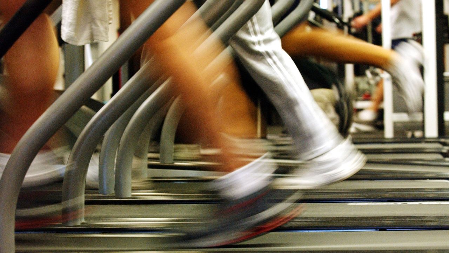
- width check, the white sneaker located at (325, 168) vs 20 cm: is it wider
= Nope.
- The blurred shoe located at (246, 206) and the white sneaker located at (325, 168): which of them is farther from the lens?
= white sneaker
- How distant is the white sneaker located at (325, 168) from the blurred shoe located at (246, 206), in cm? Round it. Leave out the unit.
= 37
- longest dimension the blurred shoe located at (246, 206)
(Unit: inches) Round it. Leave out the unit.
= 11
